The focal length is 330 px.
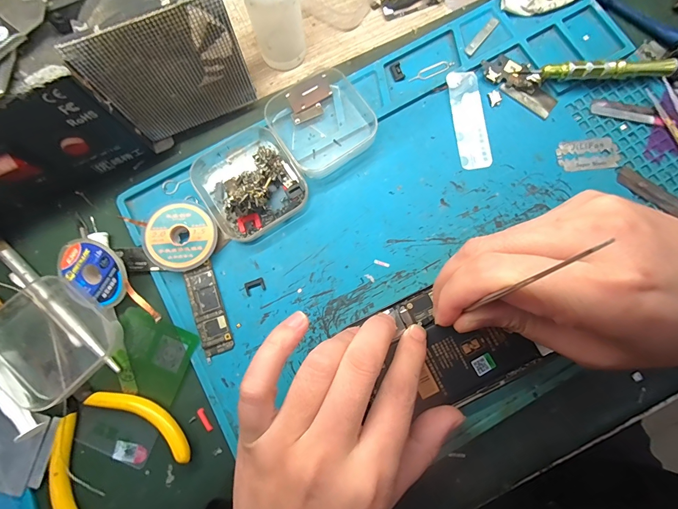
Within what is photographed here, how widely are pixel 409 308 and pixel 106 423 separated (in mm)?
201

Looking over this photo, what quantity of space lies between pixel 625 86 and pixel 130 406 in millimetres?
395

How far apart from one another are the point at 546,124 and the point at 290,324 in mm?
224

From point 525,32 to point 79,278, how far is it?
354 mm

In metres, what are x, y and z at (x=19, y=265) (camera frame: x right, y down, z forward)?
(-0.212, 0.007, 0.219)

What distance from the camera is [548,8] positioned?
0.24 m

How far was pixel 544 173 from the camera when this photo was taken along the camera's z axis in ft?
0.74

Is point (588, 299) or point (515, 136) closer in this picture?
point (588, 299)

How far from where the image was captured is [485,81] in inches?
9.29

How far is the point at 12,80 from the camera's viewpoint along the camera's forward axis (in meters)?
0.15

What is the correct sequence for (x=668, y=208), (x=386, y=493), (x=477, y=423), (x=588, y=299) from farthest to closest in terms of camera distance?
(x=668, y=208) > (x=477, y=423) > (x=386, y=493) > (x=588, y=299)

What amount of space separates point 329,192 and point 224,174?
72 millimetres

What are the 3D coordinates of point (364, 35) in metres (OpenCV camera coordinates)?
(0.020, -0.170, 0.255)

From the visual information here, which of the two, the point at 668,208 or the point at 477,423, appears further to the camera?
the point at 668,208

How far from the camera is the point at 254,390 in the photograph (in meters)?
0.15

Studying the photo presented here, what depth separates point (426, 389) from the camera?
0.20 m

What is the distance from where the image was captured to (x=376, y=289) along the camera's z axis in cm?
21.5

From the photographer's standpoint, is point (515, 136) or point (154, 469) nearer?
point (154, 469)

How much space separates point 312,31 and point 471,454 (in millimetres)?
316

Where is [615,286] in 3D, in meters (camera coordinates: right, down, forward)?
(0.096, 0.011, 0.115)

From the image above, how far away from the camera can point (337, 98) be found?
234mm

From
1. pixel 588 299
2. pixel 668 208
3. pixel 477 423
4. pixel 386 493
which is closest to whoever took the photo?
pixel 588 299

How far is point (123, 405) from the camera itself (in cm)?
19.9
